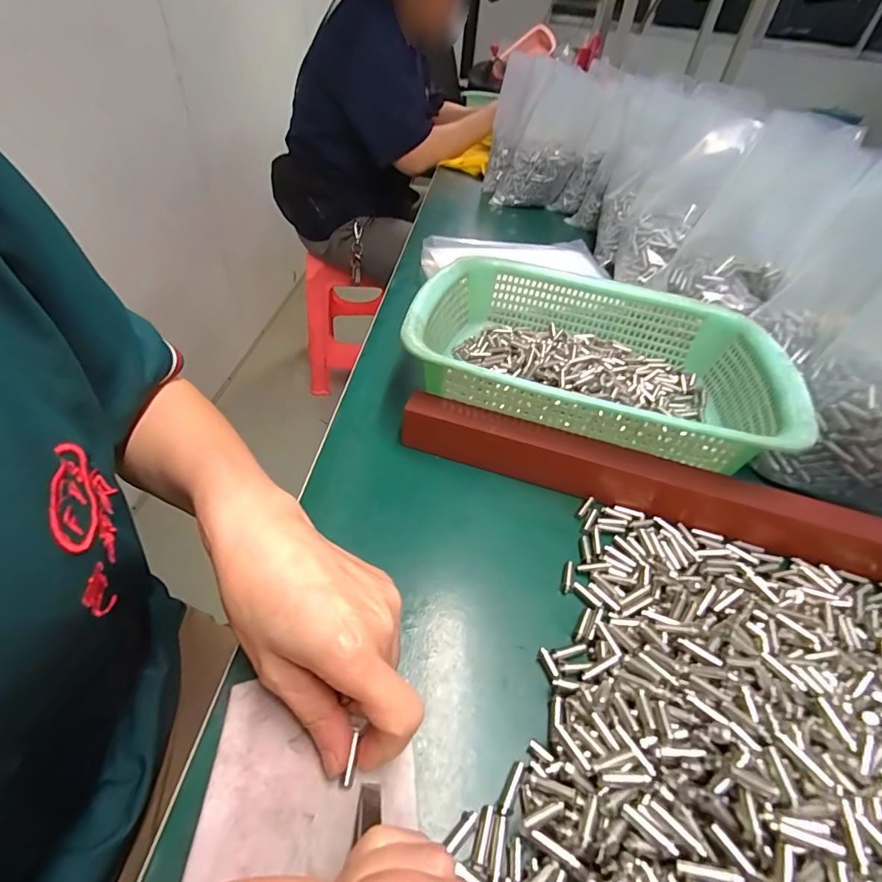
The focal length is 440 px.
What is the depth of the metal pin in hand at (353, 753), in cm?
19.3
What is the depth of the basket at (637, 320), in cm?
38.9
